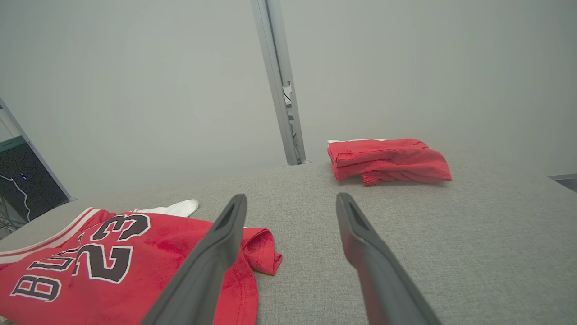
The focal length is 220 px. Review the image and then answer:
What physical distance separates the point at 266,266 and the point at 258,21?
0.632m

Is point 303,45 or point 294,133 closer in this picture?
point 303,45

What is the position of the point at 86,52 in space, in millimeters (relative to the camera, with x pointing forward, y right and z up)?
(649, -616, 395)

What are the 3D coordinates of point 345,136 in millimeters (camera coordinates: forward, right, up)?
(725, 187, 146)

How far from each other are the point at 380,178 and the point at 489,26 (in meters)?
0.595

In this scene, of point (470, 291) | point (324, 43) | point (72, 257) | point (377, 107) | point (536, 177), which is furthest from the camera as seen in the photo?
point (377, 107)

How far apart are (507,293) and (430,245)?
0.215 ft

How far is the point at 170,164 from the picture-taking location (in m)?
0.818

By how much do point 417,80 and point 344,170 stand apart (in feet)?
1.606

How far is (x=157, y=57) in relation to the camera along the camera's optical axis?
0.644m

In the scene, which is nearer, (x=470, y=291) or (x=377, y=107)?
(x=470, y=291)

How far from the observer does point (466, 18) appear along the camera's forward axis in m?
0.536

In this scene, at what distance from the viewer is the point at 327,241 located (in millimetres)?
245

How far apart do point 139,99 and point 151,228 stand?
633 millimetres

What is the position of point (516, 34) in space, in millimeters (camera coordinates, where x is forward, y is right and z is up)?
(536, 598, 384)

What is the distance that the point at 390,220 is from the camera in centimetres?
25.7

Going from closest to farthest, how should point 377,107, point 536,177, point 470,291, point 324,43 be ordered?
point 470,291
point 536,177
point 324,43
point 377,107

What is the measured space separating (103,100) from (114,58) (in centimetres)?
15.1

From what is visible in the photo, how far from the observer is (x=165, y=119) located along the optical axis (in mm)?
735

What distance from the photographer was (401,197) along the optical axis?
0.951 ft

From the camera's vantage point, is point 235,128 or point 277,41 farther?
point 235,128

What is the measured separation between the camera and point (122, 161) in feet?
2.722

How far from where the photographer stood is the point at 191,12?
0.584m
